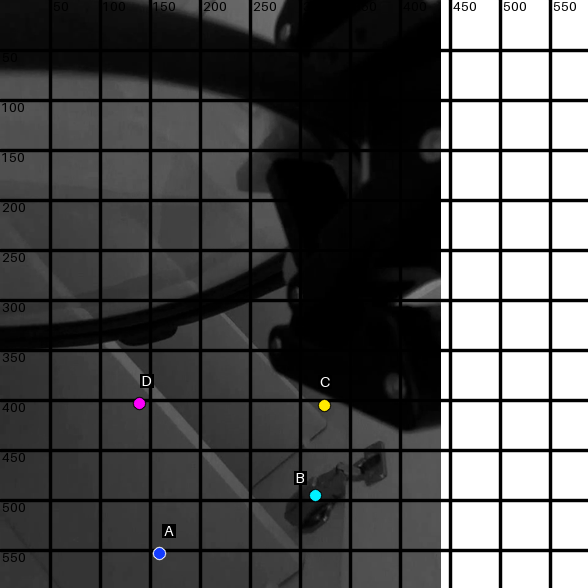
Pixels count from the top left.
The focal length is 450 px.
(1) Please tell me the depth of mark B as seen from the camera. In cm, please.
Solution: It's 41.7 cm away.
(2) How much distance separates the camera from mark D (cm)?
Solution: Depth: 41.2 cm.
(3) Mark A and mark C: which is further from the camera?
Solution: Mark C, by depth.
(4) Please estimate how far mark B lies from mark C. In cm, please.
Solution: 25.1 cm
